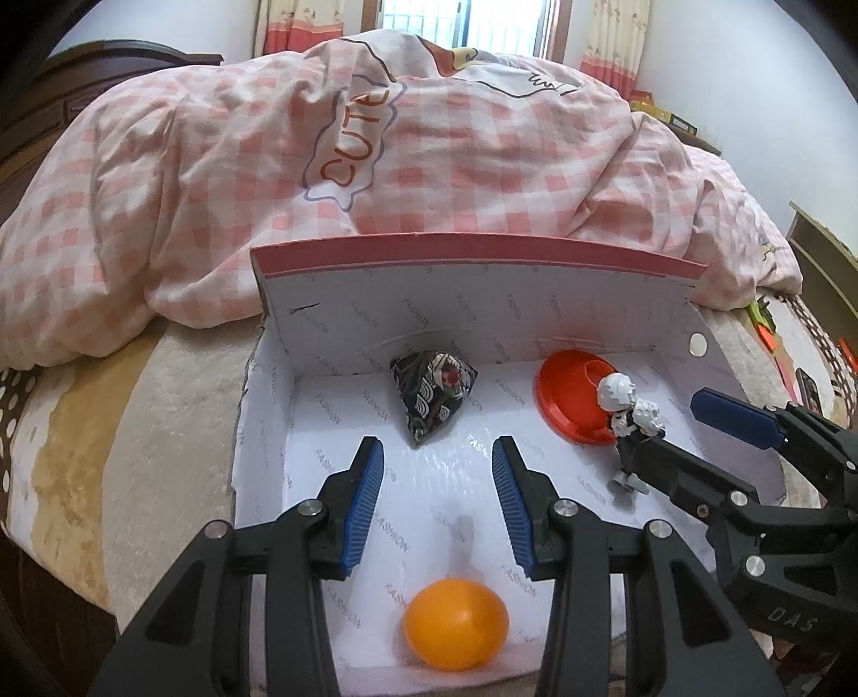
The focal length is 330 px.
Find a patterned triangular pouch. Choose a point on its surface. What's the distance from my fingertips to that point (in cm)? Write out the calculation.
Where the fingertips would meet: pixel (434, 445), depth ≈ 13.1 cm
Patterned triangular pouch: pixel (431, 397), depth ≈ 15.7 cm
Ahead = object depth − fingertip depth = 15.7 − 13.1 = 2.6 cm
Right of the fingertips ≈ -0.1 cm
Down from the fingertips ≈ -1.7 cm
Total distance = √(ahead² + right² + down²) = √(2.6² + (-0.1)² + (-1.7)²) = 3.1 cm
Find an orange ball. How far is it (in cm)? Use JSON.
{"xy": [456, 622], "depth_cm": 8.5}
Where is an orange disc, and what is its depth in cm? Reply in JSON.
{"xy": [569, 391], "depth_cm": 18.6}
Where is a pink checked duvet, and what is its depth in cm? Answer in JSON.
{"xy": [429, 160], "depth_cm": 20.4}
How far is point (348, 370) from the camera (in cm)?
19.2
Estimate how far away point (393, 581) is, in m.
0.122
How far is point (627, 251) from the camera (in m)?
0.155
